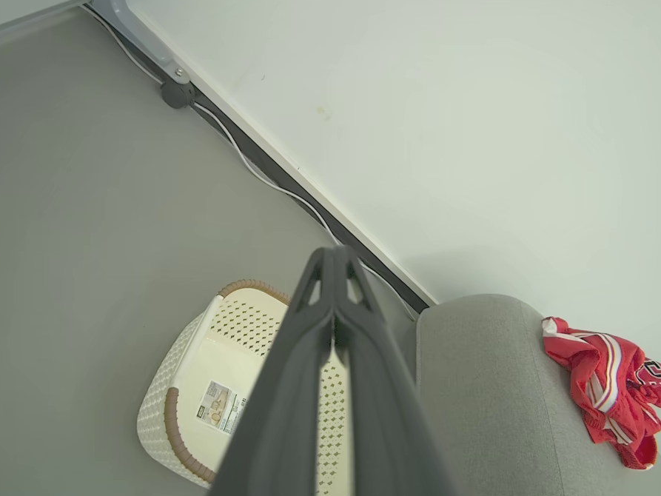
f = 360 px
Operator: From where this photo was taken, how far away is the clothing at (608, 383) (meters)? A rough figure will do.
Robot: Close to 0.51 meters.
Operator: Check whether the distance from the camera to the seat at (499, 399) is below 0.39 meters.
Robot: No.
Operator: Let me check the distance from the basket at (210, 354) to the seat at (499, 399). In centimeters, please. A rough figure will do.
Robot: That's roughly 41 centimeters.
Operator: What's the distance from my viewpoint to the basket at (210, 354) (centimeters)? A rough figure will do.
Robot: Roughly 49 centimeters.
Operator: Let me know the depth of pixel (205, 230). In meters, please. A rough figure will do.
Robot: 0.55 meters or so.
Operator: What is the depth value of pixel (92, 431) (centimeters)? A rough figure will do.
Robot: The camera is 36 centimeters from pixel (92, 431).
